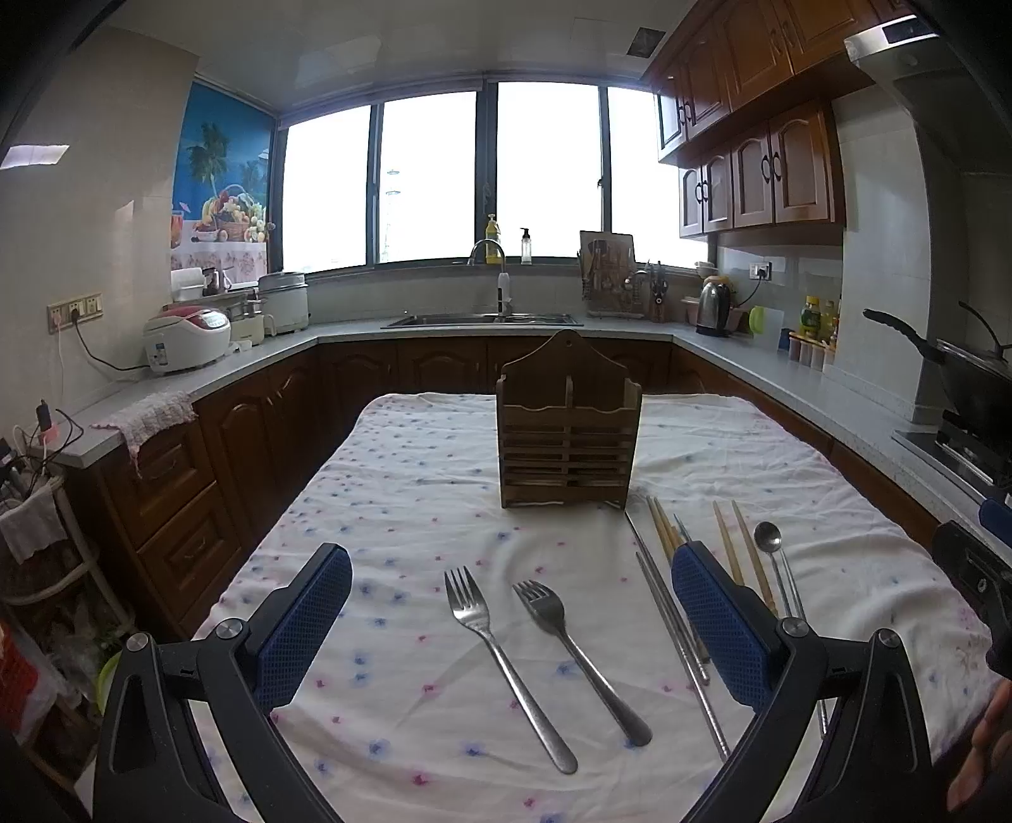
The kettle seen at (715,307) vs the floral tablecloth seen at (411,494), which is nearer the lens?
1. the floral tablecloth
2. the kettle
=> 1. the floral tablecloth
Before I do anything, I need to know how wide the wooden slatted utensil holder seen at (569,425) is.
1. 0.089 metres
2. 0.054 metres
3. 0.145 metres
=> 3. 0.145 metres
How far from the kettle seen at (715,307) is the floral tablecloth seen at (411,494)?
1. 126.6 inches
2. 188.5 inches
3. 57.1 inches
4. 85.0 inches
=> 3. 57.1 inches
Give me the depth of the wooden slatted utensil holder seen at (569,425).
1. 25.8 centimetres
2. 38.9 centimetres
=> 2. 38.9 centimetres
